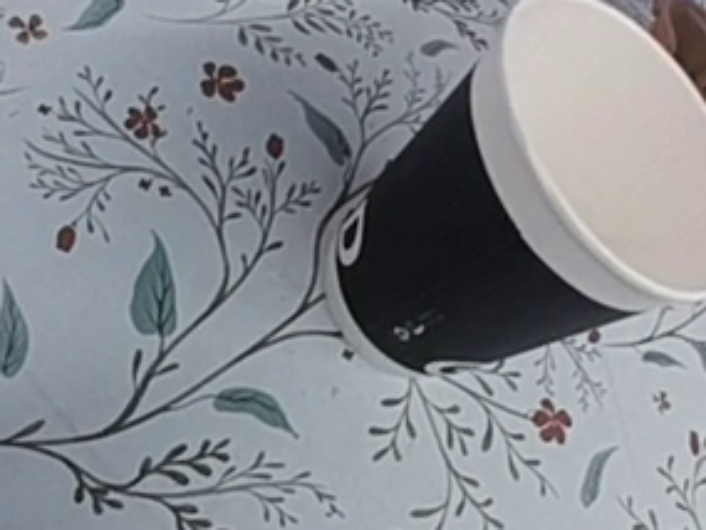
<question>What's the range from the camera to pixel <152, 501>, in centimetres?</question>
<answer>~21.3 centimetres</answer>
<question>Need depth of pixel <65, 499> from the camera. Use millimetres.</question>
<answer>~201 millimetres</answer>
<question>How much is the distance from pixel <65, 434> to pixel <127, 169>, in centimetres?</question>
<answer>~8.5 centimetres</answer>
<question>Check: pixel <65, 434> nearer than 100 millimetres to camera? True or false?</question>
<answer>false</answer>
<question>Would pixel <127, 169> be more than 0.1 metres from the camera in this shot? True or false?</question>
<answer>true</answer>
